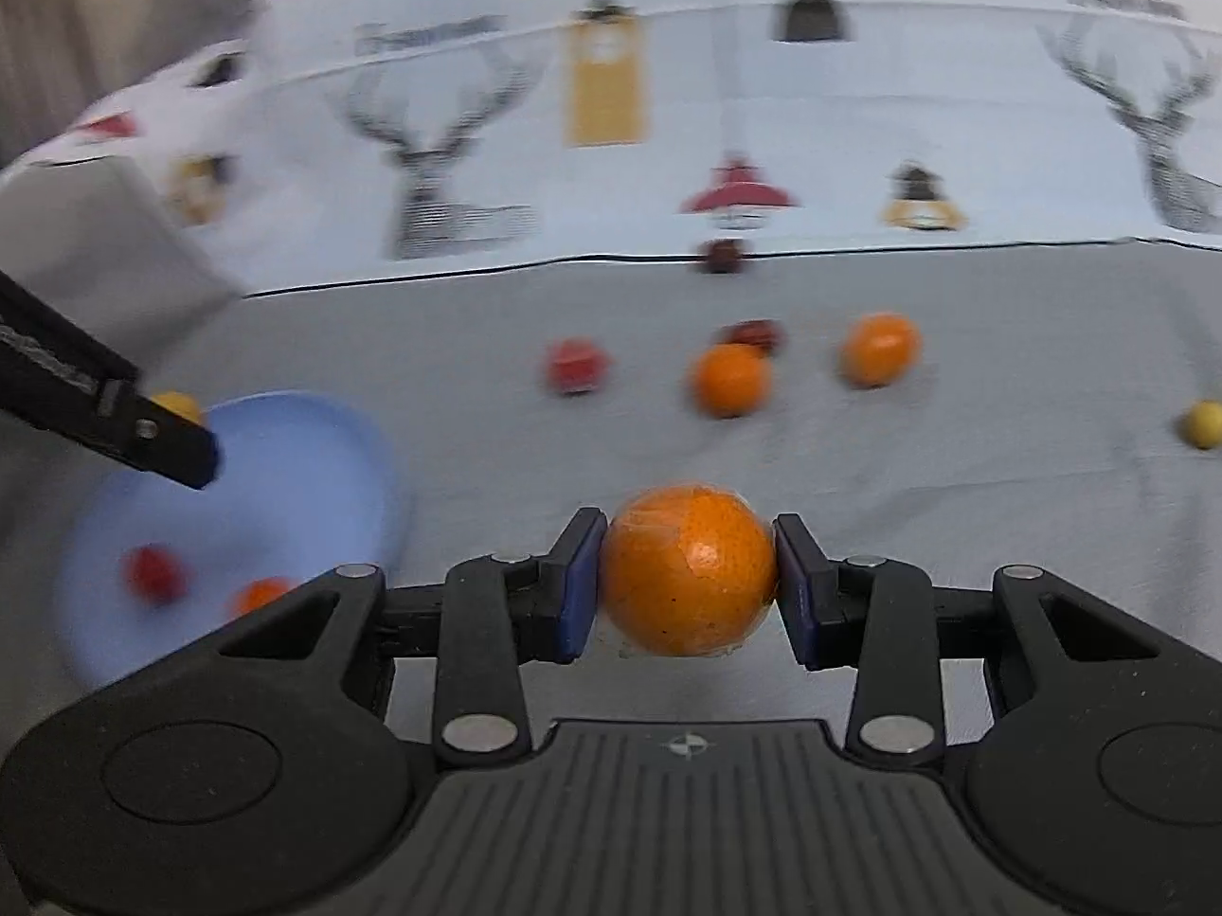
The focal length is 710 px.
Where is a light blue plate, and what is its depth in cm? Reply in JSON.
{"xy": [305, 495], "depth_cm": 31.2}
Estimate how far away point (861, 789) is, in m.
0.050
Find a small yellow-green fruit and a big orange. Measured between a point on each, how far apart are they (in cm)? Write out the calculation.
Small yellow-green fruit: at (1210, 422), depth ≈ 29.0 cm
Big orange: at (689, 559), depth ≈ 11.7 cm
Offset in the image plane ≈ 26.4 cm
Depth offset = 29.0 − 11.7 = 17.3 cm
Straight-line distance = √(offset in the image plane² + depth offset²) = √(26.4² + 17.3²) = 31.6 cm
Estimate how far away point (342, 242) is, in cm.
52.7
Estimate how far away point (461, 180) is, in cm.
53.9
